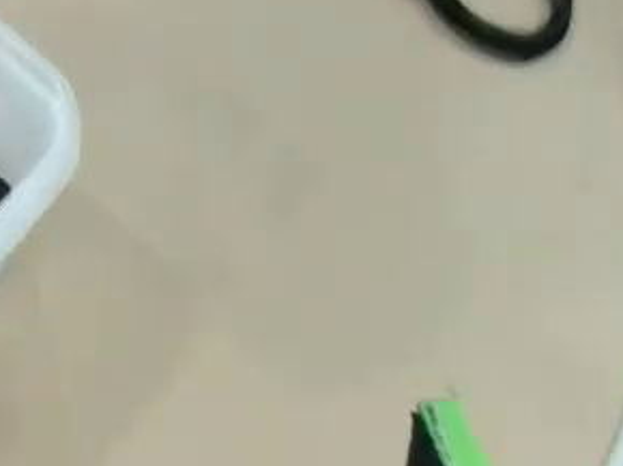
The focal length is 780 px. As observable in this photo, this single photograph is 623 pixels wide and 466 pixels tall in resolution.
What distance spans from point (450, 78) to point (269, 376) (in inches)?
10.52

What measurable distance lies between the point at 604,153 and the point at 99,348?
16.26 inches

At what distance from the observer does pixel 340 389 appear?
17.25 inches

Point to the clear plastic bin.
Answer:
(26, 110)

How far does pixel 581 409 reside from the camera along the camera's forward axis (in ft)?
1.600

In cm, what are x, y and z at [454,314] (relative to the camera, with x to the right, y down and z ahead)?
(9.0, 5.1, 48.3)

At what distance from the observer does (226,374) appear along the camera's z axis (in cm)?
42.0

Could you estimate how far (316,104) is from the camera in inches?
20.17

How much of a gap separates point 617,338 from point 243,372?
10.75 inches

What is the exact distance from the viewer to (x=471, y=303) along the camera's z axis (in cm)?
49.1

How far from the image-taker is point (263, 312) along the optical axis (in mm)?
442

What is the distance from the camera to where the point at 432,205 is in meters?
0.511

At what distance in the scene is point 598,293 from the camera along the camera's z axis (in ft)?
1.739

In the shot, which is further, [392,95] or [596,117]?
[596,117]

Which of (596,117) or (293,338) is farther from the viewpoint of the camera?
(596,117)

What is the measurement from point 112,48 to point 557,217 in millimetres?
330

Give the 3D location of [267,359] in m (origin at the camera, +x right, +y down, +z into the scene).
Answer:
(-0.024, 0.071, 0.431)

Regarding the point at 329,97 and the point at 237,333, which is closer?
the point at 237,333
